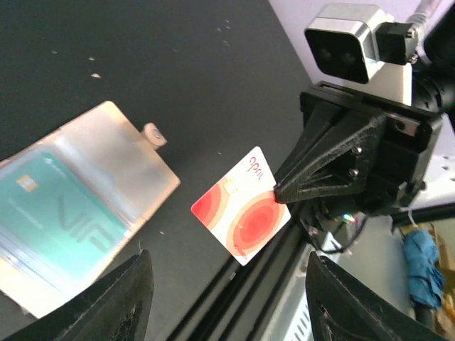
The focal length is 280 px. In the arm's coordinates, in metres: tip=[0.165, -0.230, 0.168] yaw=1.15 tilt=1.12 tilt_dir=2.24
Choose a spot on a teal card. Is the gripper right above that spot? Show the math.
Teal card: at (60, 225)
Where the gripper would land: (79, 290)
Offset right in the picture ≈ -0.025 m
Offset up in the picture ≈ 0.041 m
Picture right, in the arm's axes = (cos(yaw), sin(yaw)) = (cos(1.15), sin(1.15)) = (0.408, 0.913)
Picture up, in the arm's axes = (-sin(yaw), cos(yaw)) = (-0.913, 0.408)
Move = offset right * picture right + offset up * picture up = -0.025 * (0.408, 0.913) + 0.041 * (-0.913, 0.408) = (-0.048, -0.006) m
New position = tip + move = (0.165, -0.230) + (-0.048, -0.006) = (0.117, -0.236) m
Distance to move = sqrt((-0.048)^2 + (-0.006)^2) = 0.048 m
Lined up (within 0.02 m)? 0.048 >= 0.02, so no
